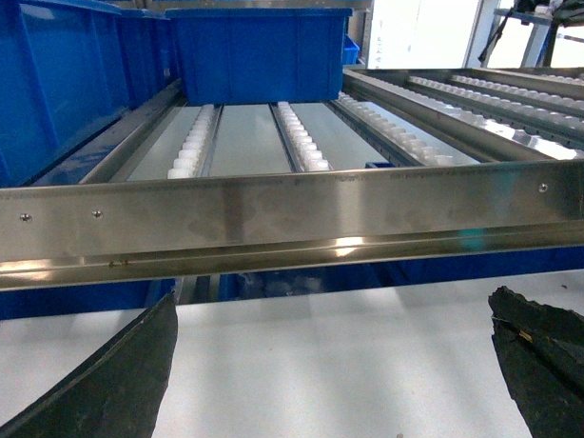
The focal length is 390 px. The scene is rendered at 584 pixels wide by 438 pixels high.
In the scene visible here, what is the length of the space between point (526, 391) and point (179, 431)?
0.312 m

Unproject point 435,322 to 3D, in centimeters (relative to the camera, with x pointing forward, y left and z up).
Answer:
(42.1, -15.8, -11.5)

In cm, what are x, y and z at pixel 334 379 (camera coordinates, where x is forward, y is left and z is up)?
(36.3, -4.0, -15.4)

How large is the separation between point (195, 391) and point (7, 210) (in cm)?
21.9

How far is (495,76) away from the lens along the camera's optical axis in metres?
1.162

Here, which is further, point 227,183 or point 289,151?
point 289,151

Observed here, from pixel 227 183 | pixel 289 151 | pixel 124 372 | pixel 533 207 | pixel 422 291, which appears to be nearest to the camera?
pixel 124 372

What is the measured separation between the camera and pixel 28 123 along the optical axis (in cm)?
38.2

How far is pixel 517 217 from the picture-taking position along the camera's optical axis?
37.5cm

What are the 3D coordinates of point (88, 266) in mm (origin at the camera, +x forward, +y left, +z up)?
(361, 189, -44)

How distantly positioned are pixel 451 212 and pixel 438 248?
45 millimetres

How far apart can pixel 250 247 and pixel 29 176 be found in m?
0.224

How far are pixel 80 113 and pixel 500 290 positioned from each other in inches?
21.31

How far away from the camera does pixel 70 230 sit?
32.3 cm

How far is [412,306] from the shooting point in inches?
17.30

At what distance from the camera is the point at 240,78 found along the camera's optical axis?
773mm

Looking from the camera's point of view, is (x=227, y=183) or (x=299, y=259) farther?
(x=299, y=259)

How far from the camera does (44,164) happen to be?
1.336 feet

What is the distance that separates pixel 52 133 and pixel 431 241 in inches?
16.29

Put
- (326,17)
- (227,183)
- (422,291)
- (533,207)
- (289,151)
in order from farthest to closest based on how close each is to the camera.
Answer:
(326,17) > (289,151) > (422,291) > (533,207) > (227,183)

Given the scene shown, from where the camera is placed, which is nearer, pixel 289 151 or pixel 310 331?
pixel 310 331

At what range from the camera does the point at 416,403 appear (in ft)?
1.128

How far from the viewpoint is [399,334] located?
407 mm
